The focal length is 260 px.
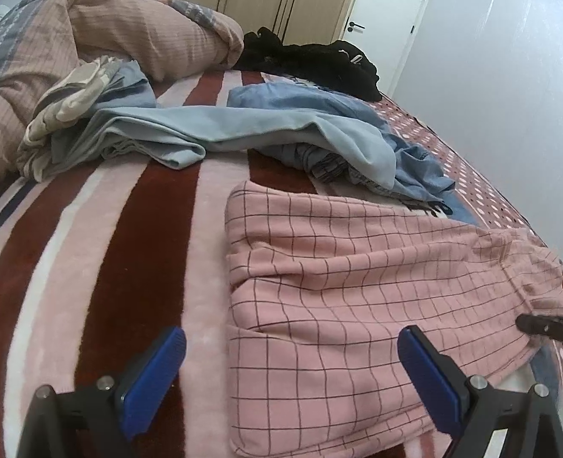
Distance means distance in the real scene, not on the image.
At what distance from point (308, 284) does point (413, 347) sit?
0.083m

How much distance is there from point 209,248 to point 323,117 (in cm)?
21.3

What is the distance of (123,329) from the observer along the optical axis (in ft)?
0.474

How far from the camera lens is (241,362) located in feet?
0.413

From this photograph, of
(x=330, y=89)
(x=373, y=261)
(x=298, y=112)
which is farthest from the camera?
(x=330, y=89)

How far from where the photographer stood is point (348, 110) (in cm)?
37.7

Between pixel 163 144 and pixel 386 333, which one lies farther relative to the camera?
pixel 163 144

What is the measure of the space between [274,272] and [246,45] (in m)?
1.016

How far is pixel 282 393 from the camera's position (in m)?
0.113

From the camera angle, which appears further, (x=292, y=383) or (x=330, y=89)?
(x=330, y=89)

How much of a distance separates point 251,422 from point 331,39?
87.25 inches

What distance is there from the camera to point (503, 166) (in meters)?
1.364

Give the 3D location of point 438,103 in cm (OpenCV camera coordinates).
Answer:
(145.2, -122.9, 193.3)

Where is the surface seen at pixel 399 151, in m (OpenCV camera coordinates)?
(0.154, -0.106, 0.312)

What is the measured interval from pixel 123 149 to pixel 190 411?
0.330 meters

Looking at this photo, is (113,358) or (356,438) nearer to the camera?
(356,438)

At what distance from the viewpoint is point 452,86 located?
172.9 centimetres

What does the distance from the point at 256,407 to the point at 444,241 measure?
204 millimetres

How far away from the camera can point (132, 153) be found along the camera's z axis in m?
0.316

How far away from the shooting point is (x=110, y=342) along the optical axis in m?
0.134

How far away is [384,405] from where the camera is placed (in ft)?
0.366

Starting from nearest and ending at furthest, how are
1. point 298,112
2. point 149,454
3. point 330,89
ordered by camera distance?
point 149,454 < point 298,112 < point 330,89

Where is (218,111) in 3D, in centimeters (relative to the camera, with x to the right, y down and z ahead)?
(-8.5, -15.9, 32.1)
